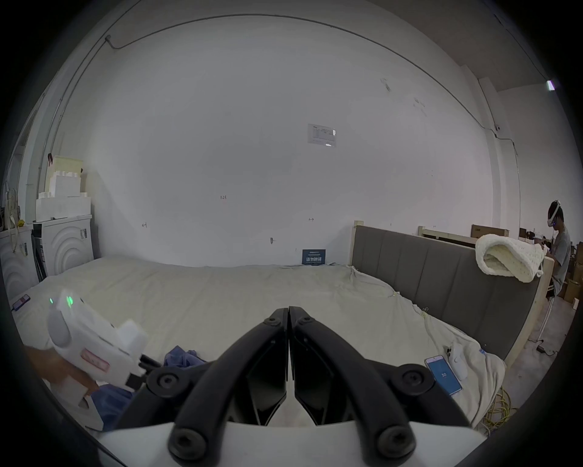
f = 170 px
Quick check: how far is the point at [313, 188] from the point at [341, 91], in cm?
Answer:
94.0 centimeters.
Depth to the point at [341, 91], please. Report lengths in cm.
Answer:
111.0 centimeters.
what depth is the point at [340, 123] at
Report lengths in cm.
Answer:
115.3 centimeters.
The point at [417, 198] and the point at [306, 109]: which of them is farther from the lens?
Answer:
The point at [417, 198].
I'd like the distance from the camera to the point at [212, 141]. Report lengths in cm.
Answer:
101.0 centimeters.
